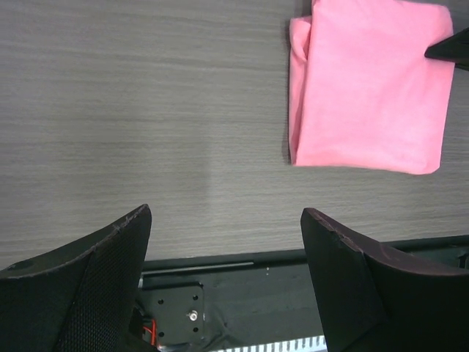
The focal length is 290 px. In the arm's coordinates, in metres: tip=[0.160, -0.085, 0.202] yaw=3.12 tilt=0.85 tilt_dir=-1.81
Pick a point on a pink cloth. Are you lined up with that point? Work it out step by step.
Pink cloth: pixel (368, 98)
Going straight down, the gripper lands at: (191, 184)
Error right in the picture ≈ 0.221 m
Error up in the picture ≈ 0.106 m
Picture right, in the arm's axes = (cos(yaw), sin(yaw)) = (cos(3.12), sin(3.12)) = (-1.000, 0.022)
Picture up, in the arm's axes = (-sin(yaw), cos(yaw)) = (-0.022, -1.000)
Move = error right × picture right + error up × picture up = 0.221 × (-1.000, 0.022) + 0.106 × (-0.022, -1.000) = (-0.223, -0.101) m
Goal = tip + move = (0.160, -0.085) + (-0.223, -0.101) = (-0.063, -0.186) m
Length of the move = √((-0.223)² + (-0.101)²) = 0.245 m
Lined up (within 0.02 m)? 0.245 ≥ 0.02, so no
